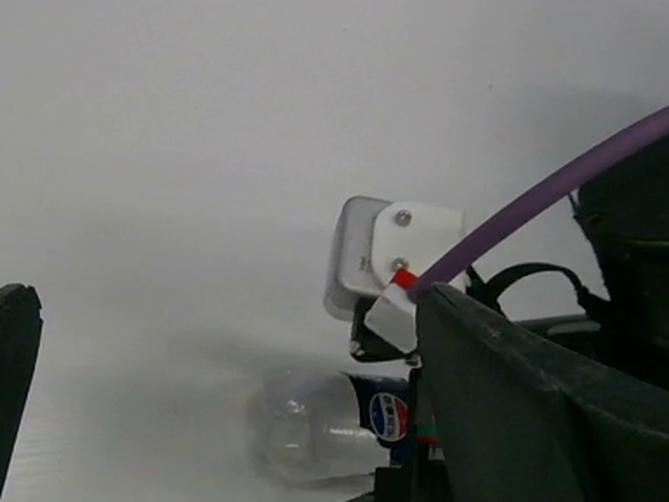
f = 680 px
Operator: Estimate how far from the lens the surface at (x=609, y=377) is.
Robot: 3.9 inches
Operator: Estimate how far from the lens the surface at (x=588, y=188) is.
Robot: 8.7 inches
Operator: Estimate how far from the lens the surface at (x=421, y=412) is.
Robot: 10.4 inches
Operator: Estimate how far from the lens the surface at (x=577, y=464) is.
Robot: 3.3 inches
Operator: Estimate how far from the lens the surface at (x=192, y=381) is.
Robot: 15.4 inches
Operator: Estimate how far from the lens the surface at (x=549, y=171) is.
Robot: 22.9 inches
